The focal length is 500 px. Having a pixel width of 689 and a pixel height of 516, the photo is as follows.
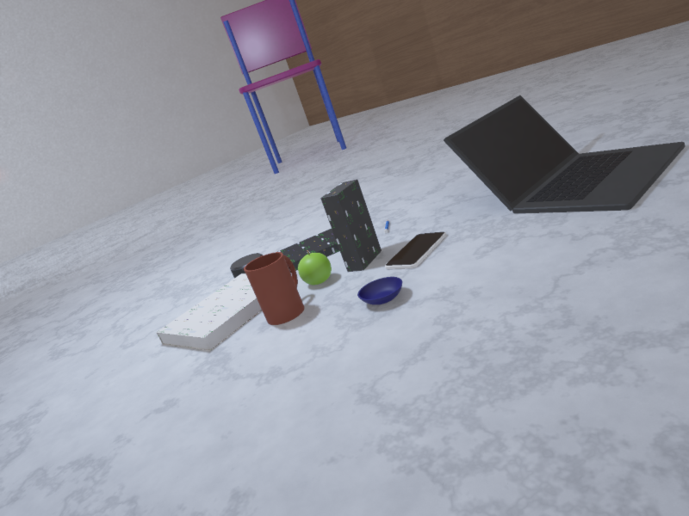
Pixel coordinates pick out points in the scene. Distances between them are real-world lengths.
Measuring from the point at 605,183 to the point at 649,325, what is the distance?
0.478 m

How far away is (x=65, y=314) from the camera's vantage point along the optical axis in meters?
1.452

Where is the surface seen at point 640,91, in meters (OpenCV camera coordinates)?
(0.946, -0.533, 1.604)

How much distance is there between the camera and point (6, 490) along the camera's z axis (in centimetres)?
69.1

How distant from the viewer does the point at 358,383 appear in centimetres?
64.5

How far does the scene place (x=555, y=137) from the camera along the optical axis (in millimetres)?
1179

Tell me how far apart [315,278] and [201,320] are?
0.231 m

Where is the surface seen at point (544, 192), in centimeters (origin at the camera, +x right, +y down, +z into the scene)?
(40.7, -13.4, 102.0)

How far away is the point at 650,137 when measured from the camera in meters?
1.156

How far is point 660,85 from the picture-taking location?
5.214 ft

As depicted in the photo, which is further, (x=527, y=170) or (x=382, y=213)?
(x=382, y=213)

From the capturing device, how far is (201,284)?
1.273 metres

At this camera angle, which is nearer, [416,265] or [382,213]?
[416,265]

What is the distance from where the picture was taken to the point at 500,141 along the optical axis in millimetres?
1092

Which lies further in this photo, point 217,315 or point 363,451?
point 217,315

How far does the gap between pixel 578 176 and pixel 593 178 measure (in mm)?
42

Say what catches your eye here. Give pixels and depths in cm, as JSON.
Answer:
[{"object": "box", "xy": [351, 225], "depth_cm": 97.1}, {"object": "mug", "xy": [276, 287], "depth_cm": 86.8}, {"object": "book", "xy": [213, 317], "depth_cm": 95.1}, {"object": "phone", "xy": [415, 251], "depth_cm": 97.1}]

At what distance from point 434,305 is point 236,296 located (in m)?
0.437
